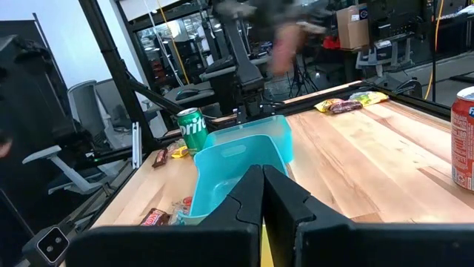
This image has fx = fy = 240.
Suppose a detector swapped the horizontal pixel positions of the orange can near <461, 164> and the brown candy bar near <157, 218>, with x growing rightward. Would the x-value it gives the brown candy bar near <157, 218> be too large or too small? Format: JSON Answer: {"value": "too large"}
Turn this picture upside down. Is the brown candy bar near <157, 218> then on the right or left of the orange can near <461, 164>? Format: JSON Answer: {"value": "right"}
